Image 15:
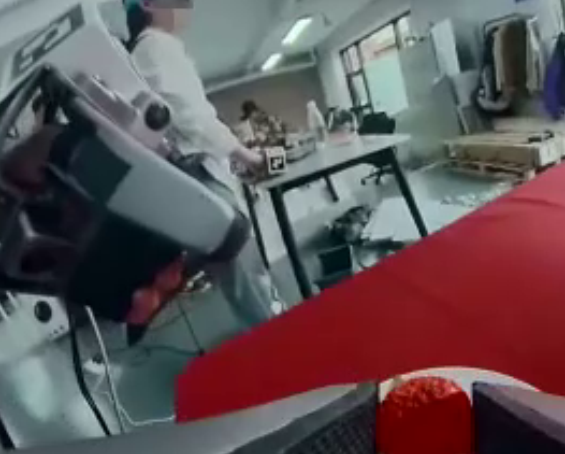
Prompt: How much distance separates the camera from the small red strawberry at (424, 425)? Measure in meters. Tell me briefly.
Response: Approximately 0.09m.

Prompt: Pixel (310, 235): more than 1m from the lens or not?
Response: Yes.

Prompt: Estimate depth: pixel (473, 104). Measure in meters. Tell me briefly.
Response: 3.05m.

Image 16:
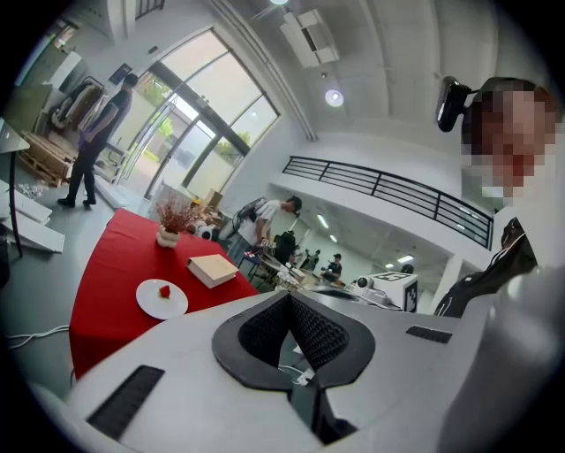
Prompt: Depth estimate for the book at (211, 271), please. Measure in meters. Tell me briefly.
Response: Somewhere near 0.52m.

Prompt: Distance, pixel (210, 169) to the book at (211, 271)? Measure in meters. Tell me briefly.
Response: Somewhere around 3.41m.

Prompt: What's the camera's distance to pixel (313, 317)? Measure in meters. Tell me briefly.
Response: It's about 0.07m away.

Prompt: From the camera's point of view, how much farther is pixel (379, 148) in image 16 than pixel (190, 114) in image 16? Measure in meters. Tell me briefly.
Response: Pixel (379, 148) in image 16 sits 0.67m further back.

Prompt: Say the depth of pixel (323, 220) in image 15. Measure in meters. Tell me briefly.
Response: About 2.32m.

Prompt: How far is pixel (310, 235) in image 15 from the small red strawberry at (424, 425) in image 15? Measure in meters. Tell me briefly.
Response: That's roughly 2.19m.

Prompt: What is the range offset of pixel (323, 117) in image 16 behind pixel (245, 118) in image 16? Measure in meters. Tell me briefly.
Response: Just about 0.99m.

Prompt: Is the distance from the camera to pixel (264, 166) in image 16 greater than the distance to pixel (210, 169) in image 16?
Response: Yes.

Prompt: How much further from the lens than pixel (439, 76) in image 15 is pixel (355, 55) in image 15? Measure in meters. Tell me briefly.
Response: Approximately 1.22m.

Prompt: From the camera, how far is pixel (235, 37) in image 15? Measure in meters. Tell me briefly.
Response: The depth is 4.39m.

